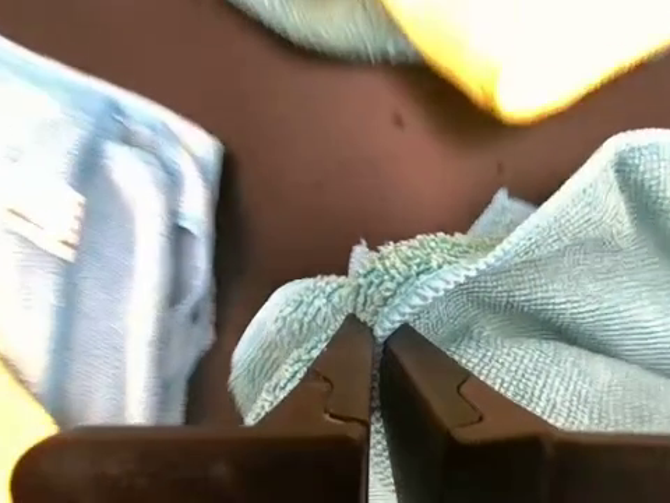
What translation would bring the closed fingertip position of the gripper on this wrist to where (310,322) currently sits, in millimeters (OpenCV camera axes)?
(-18, -1, 7)

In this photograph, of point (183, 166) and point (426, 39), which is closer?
point (426, 39)

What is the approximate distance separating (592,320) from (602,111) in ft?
0.284

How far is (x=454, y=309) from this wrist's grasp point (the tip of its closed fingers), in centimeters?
2.7

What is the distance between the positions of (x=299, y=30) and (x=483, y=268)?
0.353 feet

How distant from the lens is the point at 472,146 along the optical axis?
0.176 metres

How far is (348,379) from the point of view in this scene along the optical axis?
0.071m

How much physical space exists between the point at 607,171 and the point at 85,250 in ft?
0.550

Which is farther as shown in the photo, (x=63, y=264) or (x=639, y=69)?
(x=639, y=69)

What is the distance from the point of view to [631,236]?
14.2 cm

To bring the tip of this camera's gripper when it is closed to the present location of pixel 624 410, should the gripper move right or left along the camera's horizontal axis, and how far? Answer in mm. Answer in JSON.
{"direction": "right", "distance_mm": 69}

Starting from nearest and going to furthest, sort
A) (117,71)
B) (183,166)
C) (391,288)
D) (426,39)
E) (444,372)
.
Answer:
(444,372)
(391,288)
(426,39)
(183,166)
(117,71)

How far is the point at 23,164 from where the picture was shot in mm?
145

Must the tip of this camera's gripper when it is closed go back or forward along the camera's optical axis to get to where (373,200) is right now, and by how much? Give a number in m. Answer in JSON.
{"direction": "forward", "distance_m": 0.071}

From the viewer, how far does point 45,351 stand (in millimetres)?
147

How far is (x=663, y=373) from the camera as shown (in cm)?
13.8

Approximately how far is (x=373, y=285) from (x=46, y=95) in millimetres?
134

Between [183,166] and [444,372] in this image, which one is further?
[183,166]

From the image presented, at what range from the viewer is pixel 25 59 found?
0.548 feet

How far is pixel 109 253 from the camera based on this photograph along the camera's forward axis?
0.488 ft

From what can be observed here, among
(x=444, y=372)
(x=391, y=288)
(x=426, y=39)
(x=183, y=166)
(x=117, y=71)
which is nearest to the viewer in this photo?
(x=444, y=372)

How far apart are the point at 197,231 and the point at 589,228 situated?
0.128 meters

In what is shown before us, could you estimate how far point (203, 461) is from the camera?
0.035 metres

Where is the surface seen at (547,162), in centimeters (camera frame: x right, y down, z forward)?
(8.3, -3.4, 17.4)

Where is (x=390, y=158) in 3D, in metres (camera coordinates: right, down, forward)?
(0.022, -0.037, 0.179)

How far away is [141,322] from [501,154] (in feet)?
0.477

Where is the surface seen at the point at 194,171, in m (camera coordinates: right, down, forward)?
(-0.050, -0.028, 0.160)
